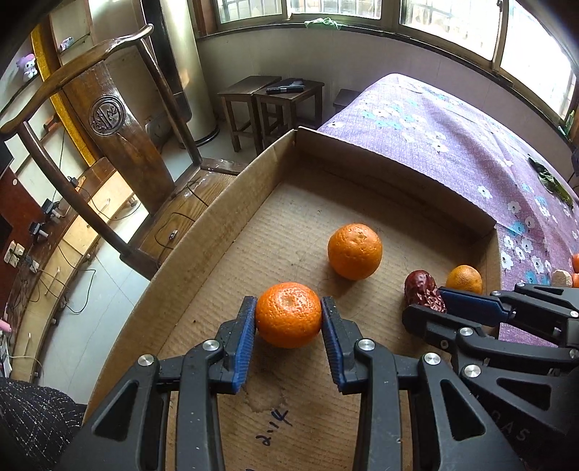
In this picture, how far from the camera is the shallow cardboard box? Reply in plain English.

The estimated depth of the shallow cardboard box from the camera is 15.1 cm.

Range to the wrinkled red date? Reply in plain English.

The camera depth at the wrinkled red date is 12.0 cm.

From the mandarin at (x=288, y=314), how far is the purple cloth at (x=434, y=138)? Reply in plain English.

Going straight from the mandarin to the purple cloth covers 33.2 cm.

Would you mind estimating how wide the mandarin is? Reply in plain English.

A grasp on the mandarin requires a jaw opening of about 3.3 cm.

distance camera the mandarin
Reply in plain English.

From where the picture was taken, the mandarin is about 10.2 cm away.

